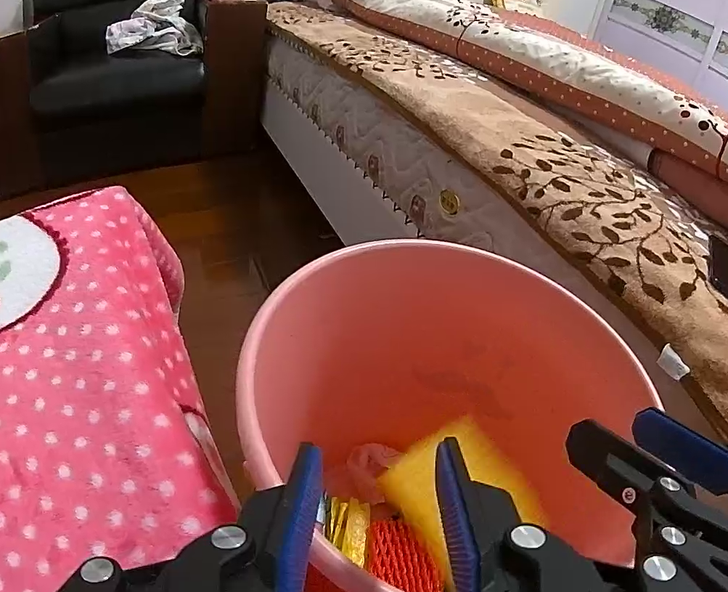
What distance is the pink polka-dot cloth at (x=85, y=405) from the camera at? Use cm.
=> That's 18.6 cm.
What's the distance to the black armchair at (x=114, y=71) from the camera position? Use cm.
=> It's about 106.4 cm away.
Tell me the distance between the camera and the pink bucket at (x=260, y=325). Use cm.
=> Its depth is about 19.8 cm.
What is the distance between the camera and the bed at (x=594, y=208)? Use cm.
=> Its depth is about 44.5 cm.
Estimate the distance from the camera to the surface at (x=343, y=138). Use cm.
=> It's 89.8 cm away.
